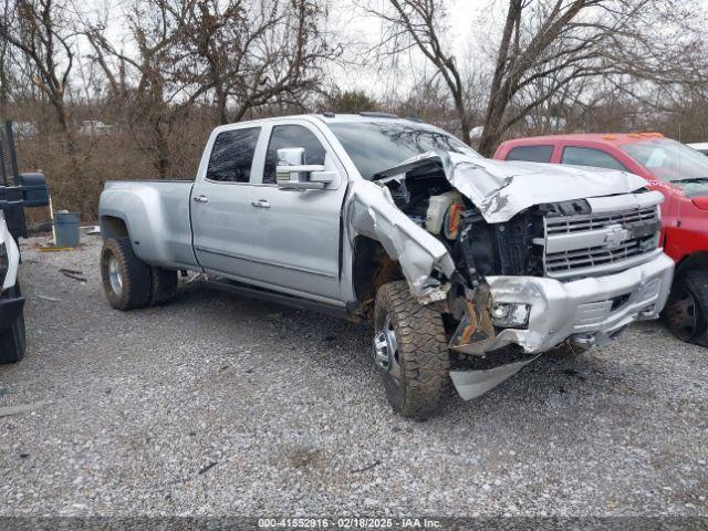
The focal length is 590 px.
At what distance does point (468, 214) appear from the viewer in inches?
130

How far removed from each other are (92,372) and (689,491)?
4088mm

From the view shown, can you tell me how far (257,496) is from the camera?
2951 mm

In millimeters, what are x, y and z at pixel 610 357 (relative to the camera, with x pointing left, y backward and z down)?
(-2008, -4660, 724)

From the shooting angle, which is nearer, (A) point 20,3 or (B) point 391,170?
(B) point 391,170

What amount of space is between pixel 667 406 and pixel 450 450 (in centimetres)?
155

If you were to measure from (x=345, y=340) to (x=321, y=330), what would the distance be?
399 millimetres

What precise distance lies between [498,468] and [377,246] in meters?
1.59

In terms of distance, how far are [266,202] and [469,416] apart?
88.7 inches

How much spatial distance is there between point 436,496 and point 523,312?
1.02 meters

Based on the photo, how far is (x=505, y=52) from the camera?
13500mm

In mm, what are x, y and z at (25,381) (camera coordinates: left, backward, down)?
(2481, -4496, 874)

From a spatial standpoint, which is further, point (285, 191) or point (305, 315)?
point (305, 315)

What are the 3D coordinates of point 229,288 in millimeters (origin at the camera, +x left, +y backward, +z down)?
(1138, -5434, 207)

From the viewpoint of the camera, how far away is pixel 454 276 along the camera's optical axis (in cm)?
328

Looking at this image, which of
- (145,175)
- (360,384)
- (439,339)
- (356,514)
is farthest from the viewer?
(145,175)

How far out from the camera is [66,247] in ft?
35.9

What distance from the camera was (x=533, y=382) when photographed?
4.20m

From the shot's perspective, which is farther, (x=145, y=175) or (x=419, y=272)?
(x=145, y=175)

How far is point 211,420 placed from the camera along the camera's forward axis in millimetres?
3752

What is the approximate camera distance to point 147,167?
15.3 m

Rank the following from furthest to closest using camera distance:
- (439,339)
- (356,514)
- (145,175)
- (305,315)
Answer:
(145,175) → (305,315) → (439,339) → (356,514)

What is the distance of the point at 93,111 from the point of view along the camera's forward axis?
18.1 metres
